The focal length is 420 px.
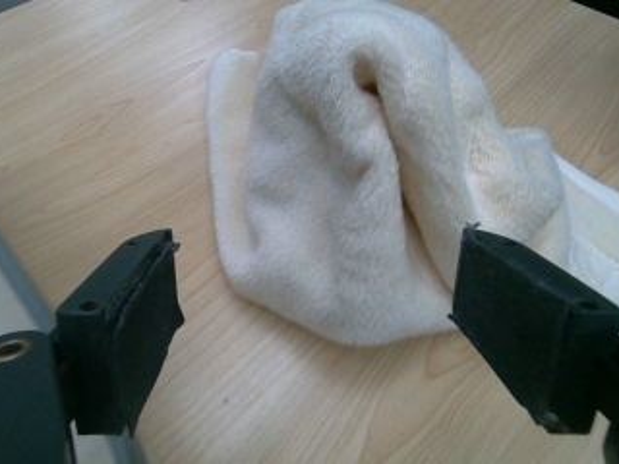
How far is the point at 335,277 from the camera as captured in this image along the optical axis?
18.7 cm

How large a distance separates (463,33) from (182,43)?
0.246 m

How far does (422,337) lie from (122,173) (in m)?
0.211

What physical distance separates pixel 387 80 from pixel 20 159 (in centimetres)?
25.2

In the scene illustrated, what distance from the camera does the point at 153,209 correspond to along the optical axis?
0.842 ft

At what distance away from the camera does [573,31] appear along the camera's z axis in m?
0.392

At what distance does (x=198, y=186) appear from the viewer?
26.9 centimetres

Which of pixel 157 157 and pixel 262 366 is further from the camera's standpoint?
pixel 157 157

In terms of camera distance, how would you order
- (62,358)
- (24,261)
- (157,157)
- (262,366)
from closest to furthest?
(62,358) < (262,366) < (24,261) < (157,157)

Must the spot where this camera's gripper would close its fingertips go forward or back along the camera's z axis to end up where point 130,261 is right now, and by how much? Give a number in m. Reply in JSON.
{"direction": "back", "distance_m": 0.034}

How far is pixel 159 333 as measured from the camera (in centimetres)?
8.6

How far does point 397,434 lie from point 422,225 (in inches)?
3.84

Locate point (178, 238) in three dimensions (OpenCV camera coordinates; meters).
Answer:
(-0.079, 0.004, 0.246)

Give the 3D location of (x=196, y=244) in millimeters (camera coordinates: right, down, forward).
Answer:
(-68, 7, 245)

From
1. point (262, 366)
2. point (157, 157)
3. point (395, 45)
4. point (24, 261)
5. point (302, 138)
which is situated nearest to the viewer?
point (395, 45)

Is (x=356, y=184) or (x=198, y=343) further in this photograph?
(x=198, y=343)

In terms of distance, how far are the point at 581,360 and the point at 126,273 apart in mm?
79

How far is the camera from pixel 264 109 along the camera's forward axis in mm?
196

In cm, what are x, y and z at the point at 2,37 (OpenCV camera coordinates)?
(-26.6, -16.9, 34.0)

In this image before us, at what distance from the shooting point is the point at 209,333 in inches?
8.52

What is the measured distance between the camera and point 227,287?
0.231 meters

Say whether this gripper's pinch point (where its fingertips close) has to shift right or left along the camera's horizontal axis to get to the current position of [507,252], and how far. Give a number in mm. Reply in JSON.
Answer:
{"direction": "right", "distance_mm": 41}

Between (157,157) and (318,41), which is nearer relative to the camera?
(318,41)

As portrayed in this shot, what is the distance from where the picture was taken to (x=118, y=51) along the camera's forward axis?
33.9cm

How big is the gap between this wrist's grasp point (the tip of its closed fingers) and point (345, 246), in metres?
0.070

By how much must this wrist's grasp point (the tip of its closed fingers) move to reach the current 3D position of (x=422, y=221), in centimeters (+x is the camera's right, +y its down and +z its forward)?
(4.9, -1.2, 7.2)

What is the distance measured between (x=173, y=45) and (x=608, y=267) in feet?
1.152
